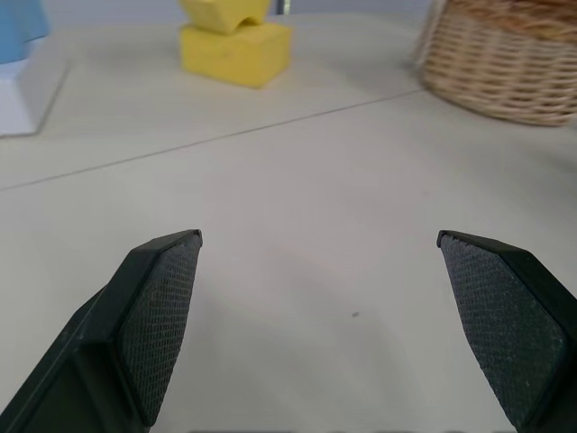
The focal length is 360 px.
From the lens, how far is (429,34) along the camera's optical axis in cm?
43.1

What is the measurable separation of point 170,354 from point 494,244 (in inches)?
3.08

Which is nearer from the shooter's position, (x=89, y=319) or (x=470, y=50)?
(x=89, y=319)

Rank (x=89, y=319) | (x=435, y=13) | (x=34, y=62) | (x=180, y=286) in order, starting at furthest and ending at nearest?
(x=435, y=13), (x=34, y=62), (x=180, y=286), (x=89, y=319)

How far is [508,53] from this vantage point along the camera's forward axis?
1.169 ft

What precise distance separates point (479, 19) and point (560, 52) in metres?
0.084

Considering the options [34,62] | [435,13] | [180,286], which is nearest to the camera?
[180,286]

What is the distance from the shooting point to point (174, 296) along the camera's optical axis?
81mm

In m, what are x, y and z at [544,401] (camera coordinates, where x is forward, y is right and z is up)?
(0.061, 0.044, -0.032)

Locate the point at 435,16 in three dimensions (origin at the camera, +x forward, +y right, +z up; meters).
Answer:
(0.422, 0.175, 0.242)

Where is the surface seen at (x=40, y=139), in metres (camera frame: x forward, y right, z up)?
(0.288, -0.204, 0.064)

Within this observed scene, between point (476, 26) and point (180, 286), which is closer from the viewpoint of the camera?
point (180, 286)

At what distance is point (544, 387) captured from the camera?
6.0cm

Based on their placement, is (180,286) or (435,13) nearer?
(180,286)

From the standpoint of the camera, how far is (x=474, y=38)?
37.0 cm

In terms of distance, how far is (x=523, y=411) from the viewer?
0.067m

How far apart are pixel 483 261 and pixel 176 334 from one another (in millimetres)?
73

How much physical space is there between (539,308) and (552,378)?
1.1 centimetres

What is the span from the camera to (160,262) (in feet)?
0.243

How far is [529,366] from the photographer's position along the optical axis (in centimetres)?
6.4

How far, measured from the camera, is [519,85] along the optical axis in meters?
0.367

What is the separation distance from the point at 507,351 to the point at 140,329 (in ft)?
0.238
